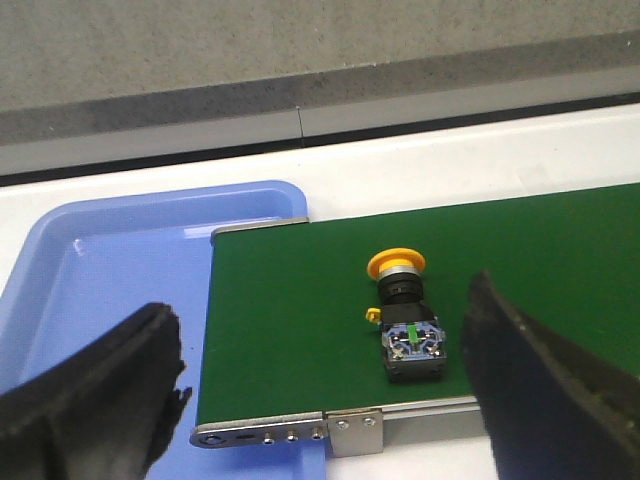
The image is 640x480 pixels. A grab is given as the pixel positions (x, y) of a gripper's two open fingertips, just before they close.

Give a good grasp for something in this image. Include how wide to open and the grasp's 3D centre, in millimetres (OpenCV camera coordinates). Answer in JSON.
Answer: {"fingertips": [[364, 318], [442, 310]], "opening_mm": 51, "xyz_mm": [54, 62, 323]}

